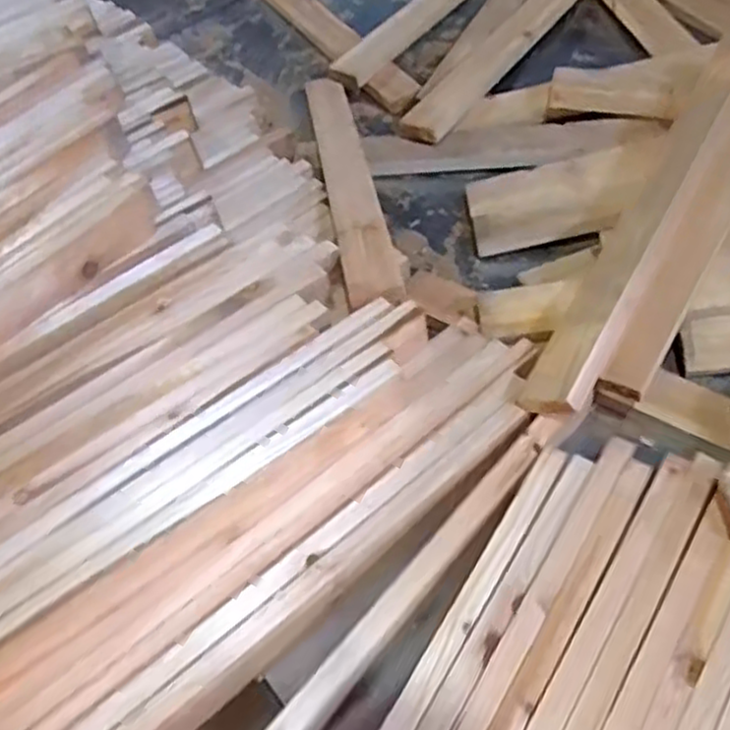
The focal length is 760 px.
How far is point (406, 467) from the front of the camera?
2.012ft

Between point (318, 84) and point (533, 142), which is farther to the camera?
point (318, 84)

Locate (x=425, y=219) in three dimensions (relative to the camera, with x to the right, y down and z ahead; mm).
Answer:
(70, -167, 870)

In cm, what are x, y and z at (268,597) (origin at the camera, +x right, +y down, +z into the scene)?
(-7.2, 17.3, 56.1)

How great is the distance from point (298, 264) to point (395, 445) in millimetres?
194

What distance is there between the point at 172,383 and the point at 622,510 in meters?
0.371

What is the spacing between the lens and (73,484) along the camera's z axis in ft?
1.917

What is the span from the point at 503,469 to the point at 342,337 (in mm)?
171

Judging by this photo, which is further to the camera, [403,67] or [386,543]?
[403,67]

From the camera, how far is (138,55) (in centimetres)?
107.8

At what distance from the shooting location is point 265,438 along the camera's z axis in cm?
59.5

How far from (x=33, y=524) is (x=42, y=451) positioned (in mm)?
63

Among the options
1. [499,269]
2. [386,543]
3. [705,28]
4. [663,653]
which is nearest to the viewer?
[663,653]

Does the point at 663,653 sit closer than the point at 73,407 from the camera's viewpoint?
Yes

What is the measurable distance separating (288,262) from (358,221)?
9.3 cm

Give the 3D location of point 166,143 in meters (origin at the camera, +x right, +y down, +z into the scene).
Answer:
(-0.225, -0.252, 0.858)

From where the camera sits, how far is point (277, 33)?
3.858ft

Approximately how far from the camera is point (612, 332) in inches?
24.30

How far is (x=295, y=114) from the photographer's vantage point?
102.7 cm

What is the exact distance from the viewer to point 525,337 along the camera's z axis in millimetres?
688

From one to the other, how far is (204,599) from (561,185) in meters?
0.554

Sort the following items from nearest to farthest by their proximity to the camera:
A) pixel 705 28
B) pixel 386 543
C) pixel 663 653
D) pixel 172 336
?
pixel 663 653 → pixel 386 543 → pixel 172 336 → pixel 705 28

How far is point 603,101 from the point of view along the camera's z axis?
85.0cm
